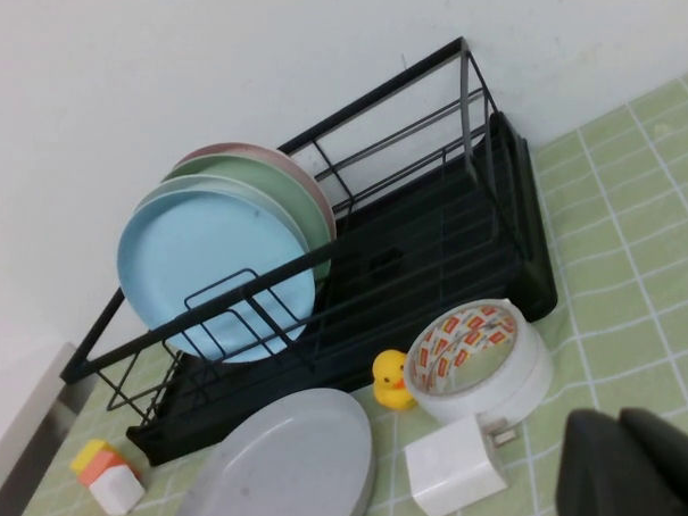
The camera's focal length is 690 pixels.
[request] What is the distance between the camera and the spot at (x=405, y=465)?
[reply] Around 44.8 cm.
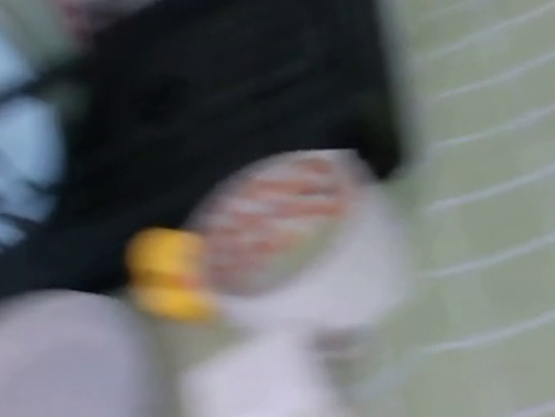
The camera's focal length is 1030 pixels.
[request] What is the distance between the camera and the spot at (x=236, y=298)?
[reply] Around 43.1 cm.
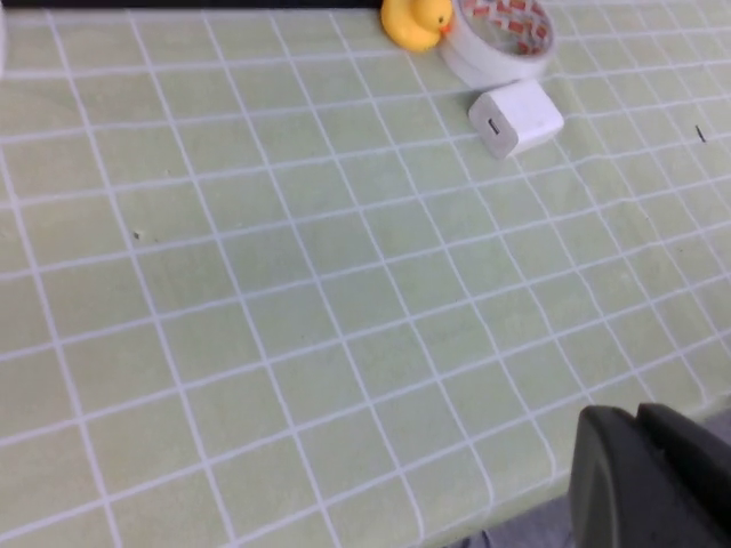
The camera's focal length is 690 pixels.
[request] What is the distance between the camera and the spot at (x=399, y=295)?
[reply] Around 42.4 cm.
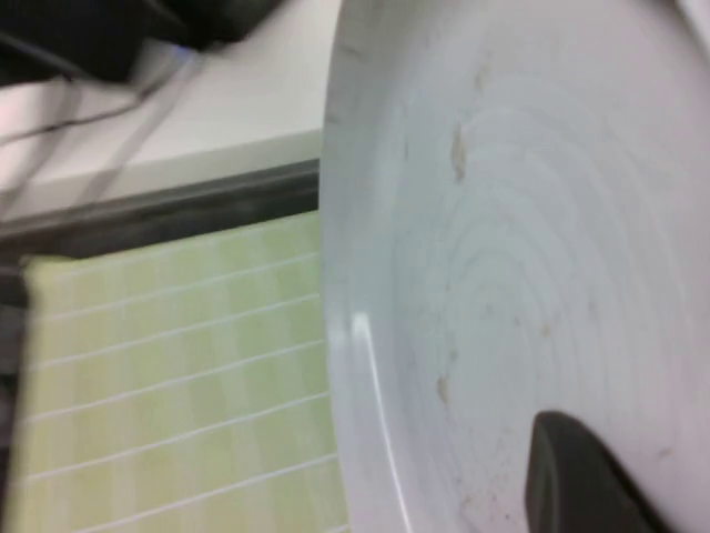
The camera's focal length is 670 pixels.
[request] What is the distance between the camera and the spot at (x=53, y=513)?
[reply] Around 42.1 cm.
